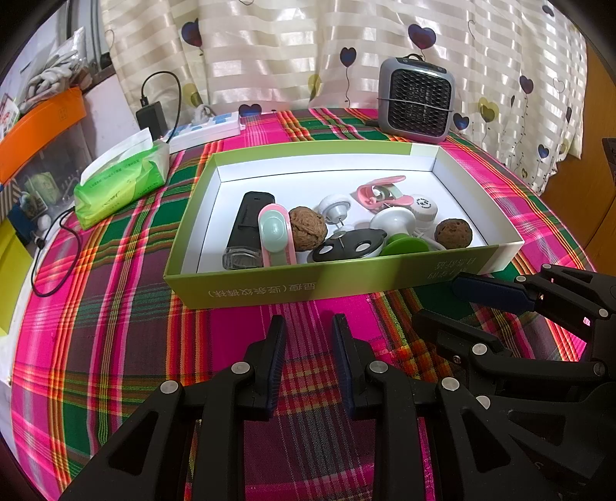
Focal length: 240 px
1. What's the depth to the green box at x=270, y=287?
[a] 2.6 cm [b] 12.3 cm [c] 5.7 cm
[b]
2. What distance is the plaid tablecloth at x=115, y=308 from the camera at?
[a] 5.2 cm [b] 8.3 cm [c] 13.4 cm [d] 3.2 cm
[c]
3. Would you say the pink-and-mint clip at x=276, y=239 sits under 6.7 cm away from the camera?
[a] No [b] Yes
[a]
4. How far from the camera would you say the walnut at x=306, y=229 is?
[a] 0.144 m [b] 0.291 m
[a]
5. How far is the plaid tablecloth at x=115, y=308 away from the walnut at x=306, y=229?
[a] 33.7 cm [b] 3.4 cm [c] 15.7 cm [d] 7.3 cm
[c]
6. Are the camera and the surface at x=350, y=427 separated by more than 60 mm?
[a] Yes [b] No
[a]
